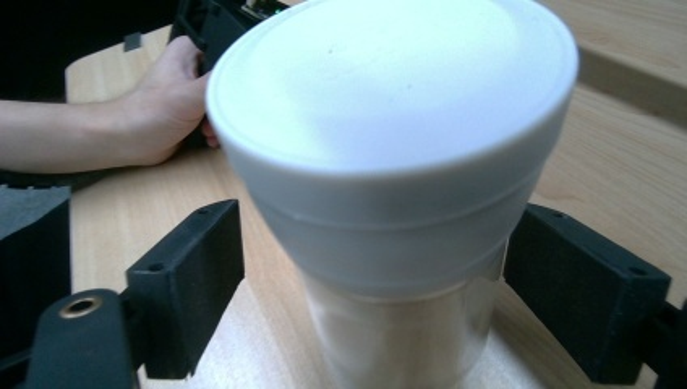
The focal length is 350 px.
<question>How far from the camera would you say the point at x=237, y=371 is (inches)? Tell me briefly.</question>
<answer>Roughly 6.3 inches.</answer>
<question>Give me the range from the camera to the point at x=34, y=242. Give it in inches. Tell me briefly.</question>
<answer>The depth is 13.3 inches.</answer>
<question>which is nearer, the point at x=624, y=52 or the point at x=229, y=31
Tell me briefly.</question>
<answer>The closer one is the point at x=229, y=31.</answer>
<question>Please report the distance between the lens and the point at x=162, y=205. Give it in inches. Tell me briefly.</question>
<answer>Roughly 9.2 inches.</answer>
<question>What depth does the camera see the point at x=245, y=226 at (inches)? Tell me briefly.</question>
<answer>It's roughly 8.5 inches from the lens.</answer>
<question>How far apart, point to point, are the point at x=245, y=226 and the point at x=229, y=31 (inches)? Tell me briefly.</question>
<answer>approx 4.4 inches</answer>
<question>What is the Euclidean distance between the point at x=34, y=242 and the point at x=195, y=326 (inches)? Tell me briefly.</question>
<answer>Approximately 14.8 inches.</answer>
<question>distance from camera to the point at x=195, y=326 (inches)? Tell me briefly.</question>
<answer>2.9 inches from the camera.</answer>
